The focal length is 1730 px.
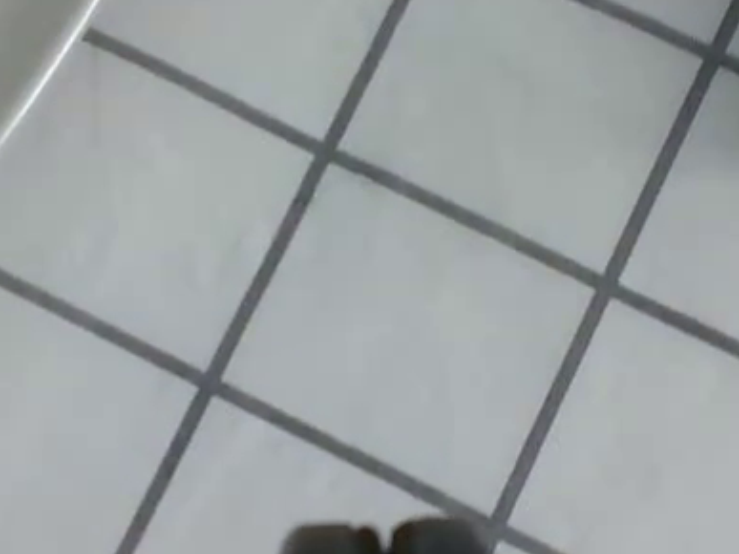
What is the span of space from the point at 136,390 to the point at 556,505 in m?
0.065

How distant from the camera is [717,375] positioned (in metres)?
0.261

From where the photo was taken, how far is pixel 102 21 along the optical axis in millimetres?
270

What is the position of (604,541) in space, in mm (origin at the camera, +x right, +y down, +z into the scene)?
(34, 39, 257)

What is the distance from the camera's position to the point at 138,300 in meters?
0.263

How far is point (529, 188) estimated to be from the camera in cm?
26.6

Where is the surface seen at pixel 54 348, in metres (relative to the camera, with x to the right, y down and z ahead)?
(-0.048, 0.011, 0.262)

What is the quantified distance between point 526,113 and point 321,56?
33 millimetres

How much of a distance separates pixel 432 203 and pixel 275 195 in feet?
0.079

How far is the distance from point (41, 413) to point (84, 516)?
0.017 m

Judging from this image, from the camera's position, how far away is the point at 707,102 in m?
0.268

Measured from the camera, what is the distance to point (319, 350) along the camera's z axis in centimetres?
26.2

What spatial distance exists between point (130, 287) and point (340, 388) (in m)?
0.036

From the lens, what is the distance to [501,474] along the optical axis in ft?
0.849

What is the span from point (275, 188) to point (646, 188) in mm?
57

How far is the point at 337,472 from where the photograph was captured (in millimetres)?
259

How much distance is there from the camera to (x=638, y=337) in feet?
0.859

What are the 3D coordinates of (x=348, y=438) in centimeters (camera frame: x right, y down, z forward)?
(-0.3, 2.4, 26.0)
